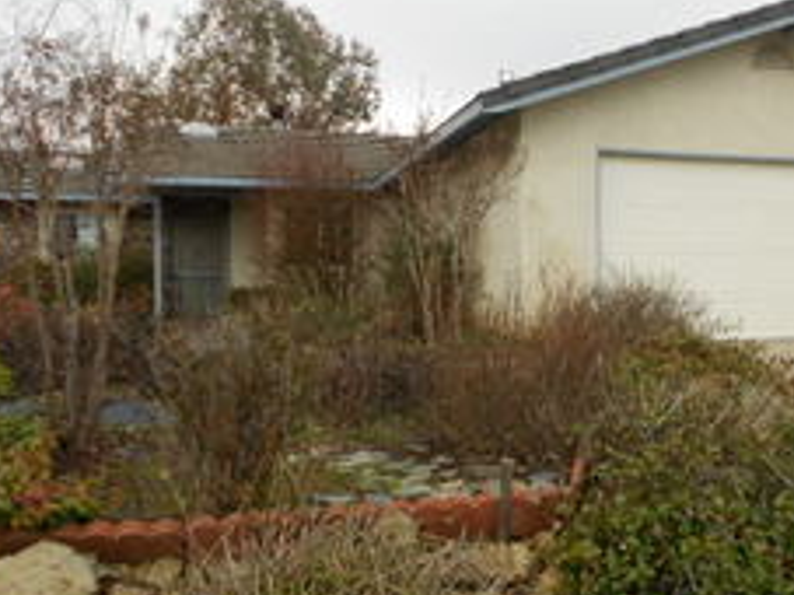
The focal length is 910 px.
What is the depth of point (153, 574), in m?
3.555
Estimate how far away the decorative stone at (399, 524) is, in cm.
368.0
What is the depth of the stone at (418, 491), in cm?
390.0
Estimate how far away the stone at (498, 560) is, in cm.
358.0
